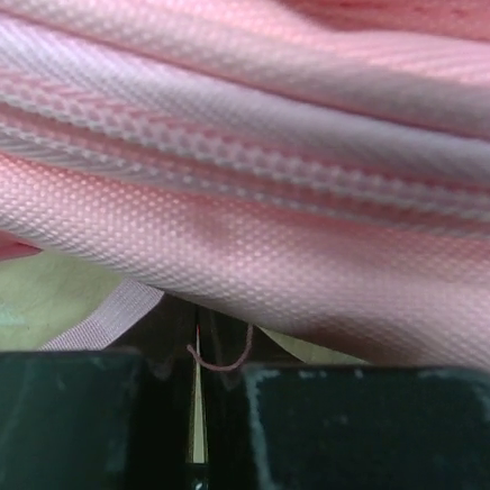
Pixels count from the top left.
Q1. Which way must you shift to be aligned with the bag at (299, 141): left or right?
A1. Right.

